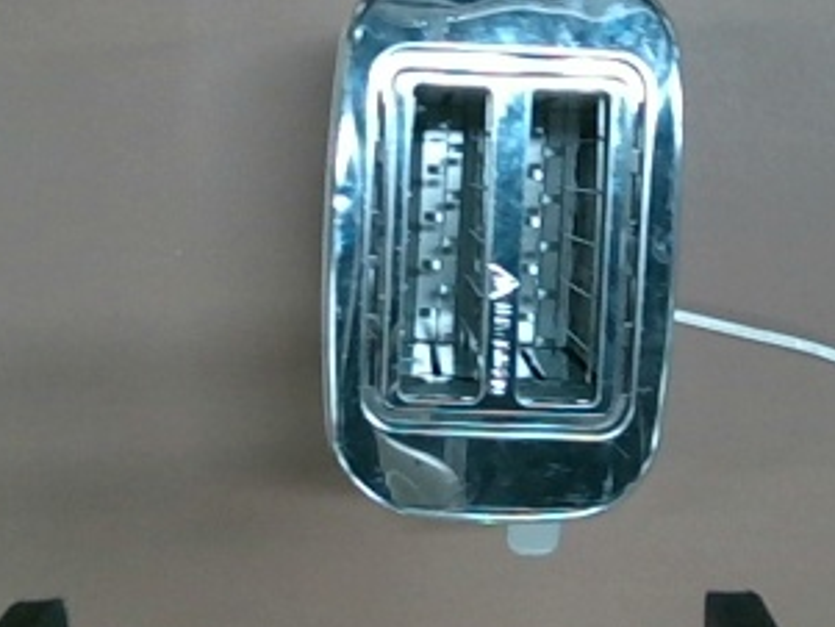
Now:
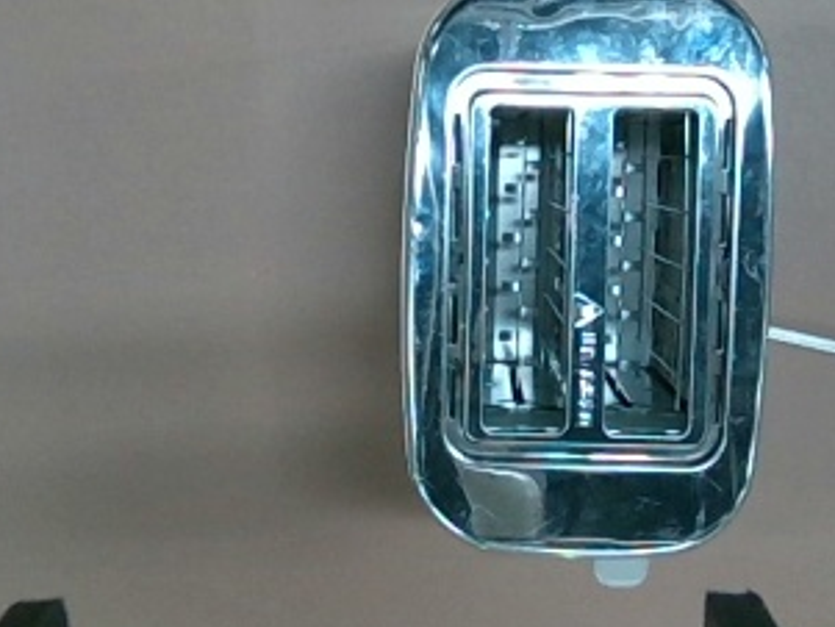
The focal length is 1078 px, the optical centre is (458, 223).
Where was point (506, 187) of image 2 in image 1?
[429, 169]
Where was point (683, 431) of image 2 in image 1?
[593, 400]
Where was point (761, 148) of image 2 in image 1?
[670, 129]
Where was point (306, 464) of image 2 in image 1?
[229, 441]
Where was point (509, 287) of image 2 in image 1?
[430, 265]
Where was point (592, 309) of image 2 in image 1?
[507, 281]
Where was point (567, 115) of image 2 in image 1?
[486, 95]
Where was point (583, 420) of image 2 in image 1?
[497, 388]
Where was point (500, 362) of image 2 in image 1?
[421, 340]
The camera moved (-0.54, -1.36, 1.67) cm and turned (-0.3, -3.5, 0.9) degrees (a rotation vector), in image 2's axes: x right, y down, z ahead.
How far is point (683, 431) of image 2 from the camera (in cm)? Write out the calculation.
In image 1: (593, 400)
Lens distortion: small
Without the rotation = (593, 400) rotated by (0.3, 3.5, -0.9) degrees = (663, 393)
Shift in y = 393 - 431 = -38 px
Pixels from centre = 393 - 223 = 170 px
Depth = (focal length · move down - pixels from centre · move ahead) / shift = (1078 · (-1.36) - 170 · 1.67) / (-38) = (-1466.08 - 283.9) / (-38) = -1749.98 / (-38) = 46.1 cm
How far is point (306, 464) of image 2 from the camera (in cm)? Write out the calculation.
In image 1: (229, 441)
Lens distortion: small
Without the rotation = (229, 441) rotated by (0.3, 3.5, -0.9) degrees = (301, 436)
Shift in y = 436 - 464 = -28 px
Pixels from centre = 436 - 223 = 213 px
Depth = (focal length · move down - pixels from centre · move ahead) / shift = (1078 · (-1.36) - 213 · 1.67) / (-28) = (-1466.08 - 355.71) / (-28) = -1821.79 / (-28) = 65.1 cm
